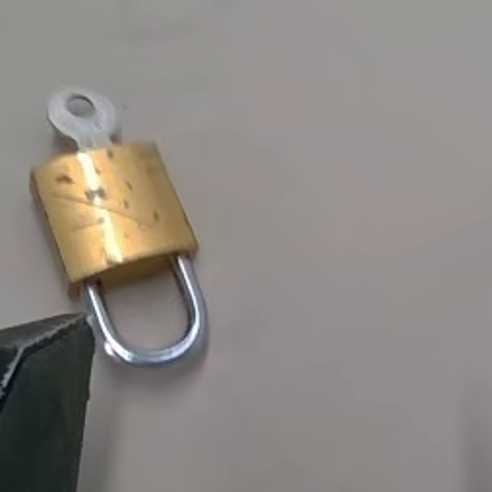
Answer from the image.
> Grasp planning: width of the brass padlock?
2.5cm
